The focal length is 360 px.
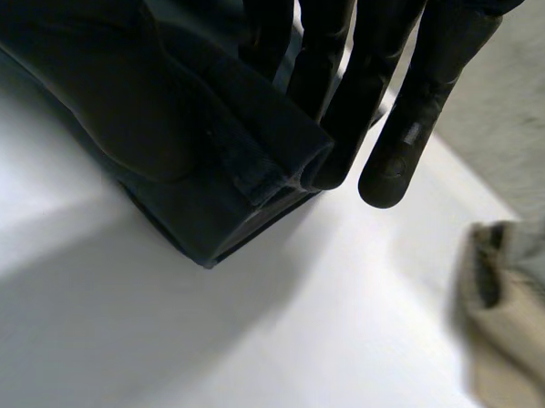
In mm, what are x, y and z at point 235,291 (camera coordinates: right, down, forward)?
(-16, 39, 161)

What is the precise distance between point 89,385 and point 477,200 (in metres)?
0.45

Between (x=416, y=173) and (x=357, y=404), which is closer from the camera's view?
(x=357, y=404)

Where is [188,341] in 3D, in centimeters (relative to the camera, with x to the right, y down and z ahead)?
(-3.2, 5.2, 13.6)

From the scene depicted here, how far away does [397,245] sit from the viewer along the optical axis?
0.862ft

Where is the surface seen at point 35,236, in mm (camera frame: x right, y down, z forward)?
(-85, 12, 128)

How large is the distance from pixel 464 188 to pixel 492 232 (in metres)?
0.11

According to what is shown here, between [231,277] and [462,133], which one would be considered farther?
[462,133]

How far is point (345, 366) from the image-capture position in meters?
0.17

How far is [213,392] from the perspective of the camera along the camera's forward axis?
0.13m

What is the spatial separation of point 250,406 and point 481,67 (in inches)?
22.86

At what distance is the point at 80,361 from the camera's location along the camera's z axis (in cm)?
11.4

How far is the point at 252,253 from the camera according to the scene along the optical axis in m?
0.18

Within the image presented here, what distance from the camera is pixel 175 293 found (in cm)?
14.5

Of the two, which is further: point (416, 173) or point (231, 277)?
point (416, 173)

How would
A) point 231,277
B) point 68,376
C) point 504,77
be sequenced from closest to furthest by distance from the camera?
point 68,376
point 231,277
point 504,77

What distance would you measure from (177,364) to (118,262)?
0.146ft

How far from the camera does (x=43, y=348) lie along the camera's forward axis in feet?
0.36

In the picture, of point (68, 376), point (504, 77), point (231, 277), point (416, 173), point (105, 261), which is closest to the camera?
point (68, 376)

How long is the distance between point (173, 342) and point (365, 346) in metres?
0.10

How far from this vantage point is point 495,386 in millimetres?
214

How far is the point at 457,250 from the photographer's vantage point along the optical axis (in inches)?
12.40
